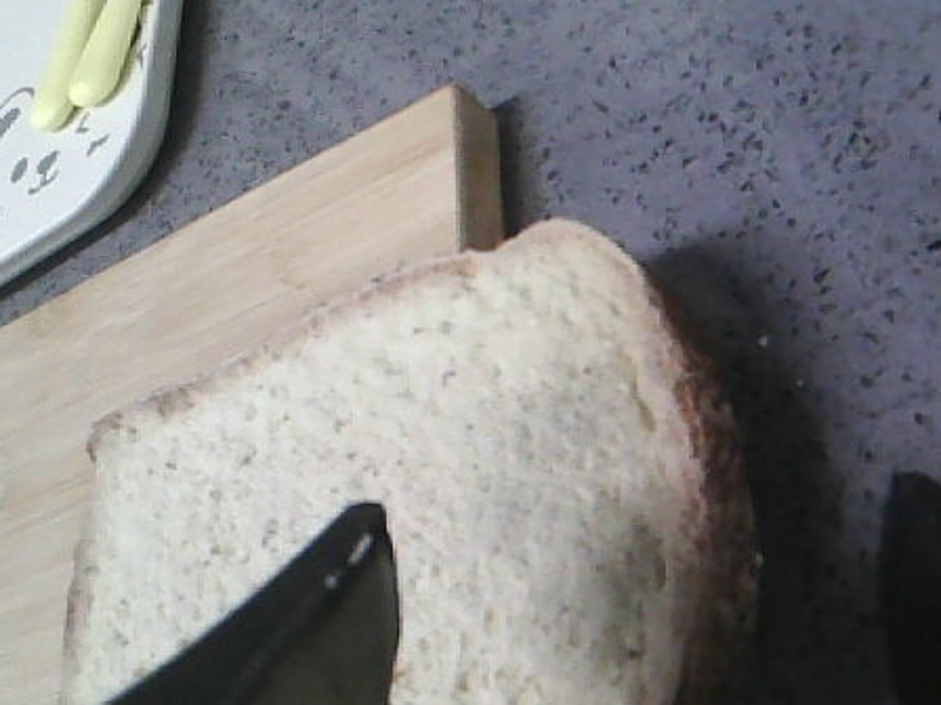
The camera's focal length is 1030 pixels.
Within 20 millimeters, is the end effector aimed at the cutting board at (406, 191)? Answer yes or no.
no
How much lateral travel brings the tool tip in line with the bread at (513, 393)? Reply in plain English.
Just about 22 millimeters left.
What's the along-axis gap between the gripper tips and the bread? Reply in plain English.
Around 53 millimeters forward.
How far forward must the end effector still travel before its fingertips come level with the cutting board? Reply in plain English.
Around 128 millimeters forward.
